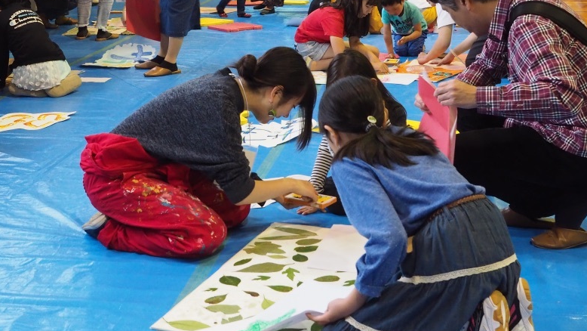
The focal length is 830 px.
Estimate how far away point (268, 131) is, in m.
4.02
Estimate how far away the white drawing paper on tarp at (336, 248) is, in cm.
257.6
